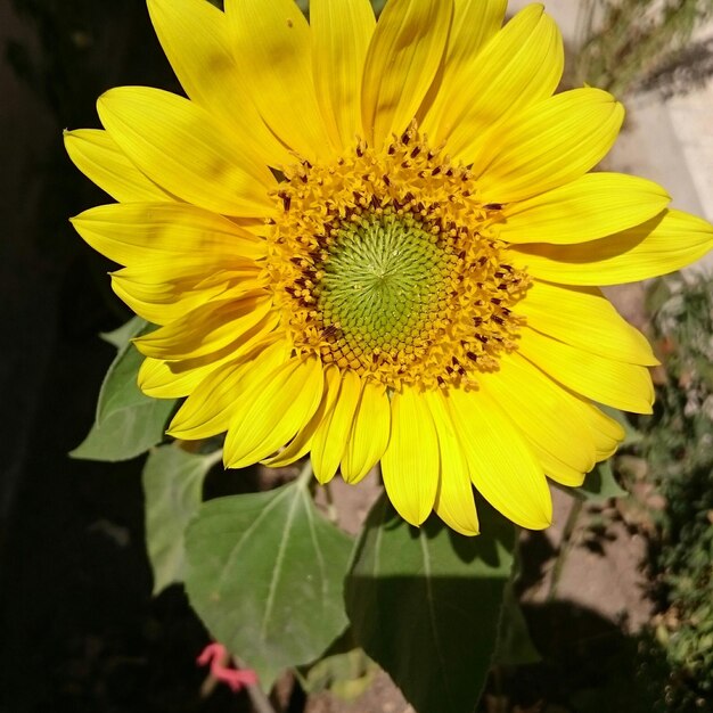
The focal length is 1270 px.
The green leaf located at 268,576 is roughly 5.7 cm across.
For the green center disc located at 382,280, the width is 3.5 cm.
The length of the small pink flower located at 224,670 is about 2.3 cm.
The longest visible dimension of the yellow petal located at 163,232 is 5.1 cm.
